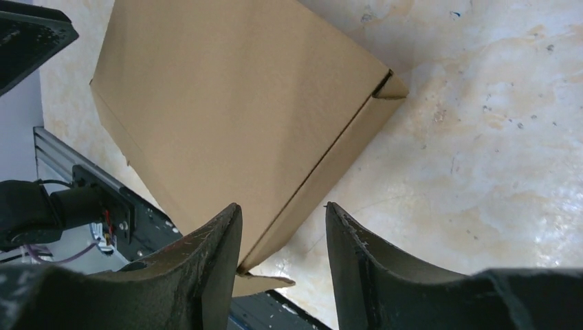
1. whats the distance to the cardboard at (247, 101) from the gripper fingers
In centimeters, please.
8.9 cm
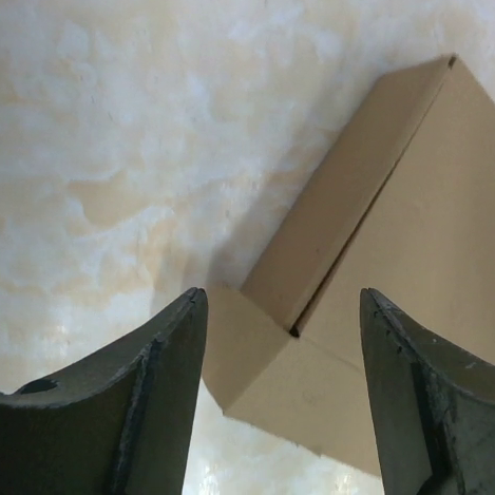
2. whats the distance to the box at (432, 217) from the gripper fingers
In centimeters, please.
14.8 cm
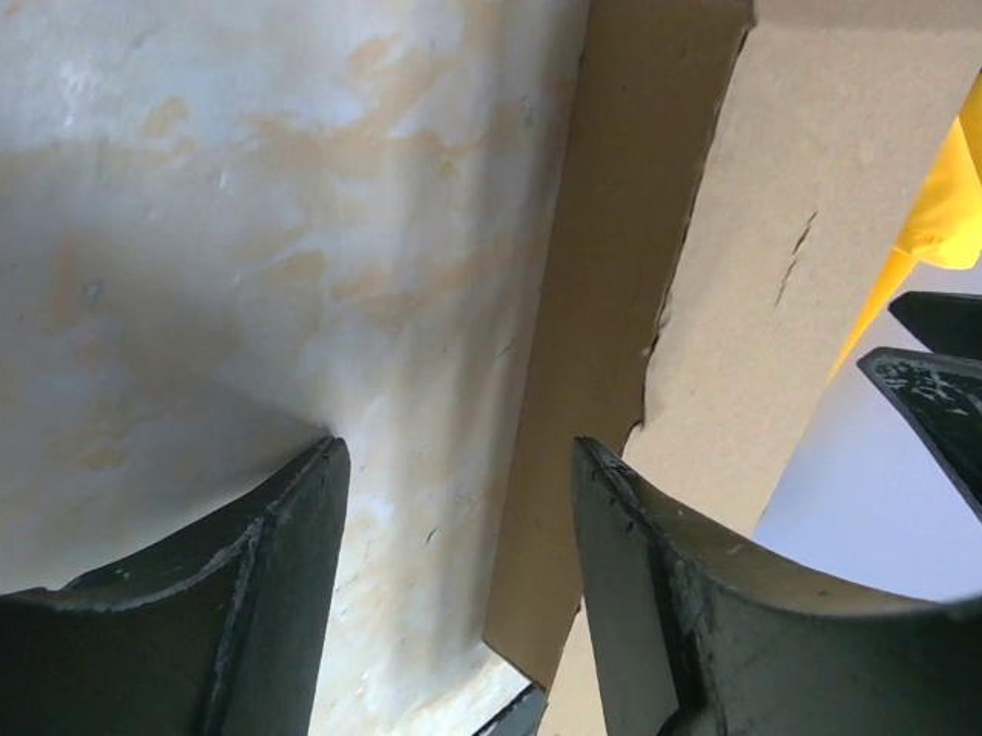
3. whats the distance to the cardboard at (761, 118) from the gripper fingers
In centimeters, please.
10.5 cm
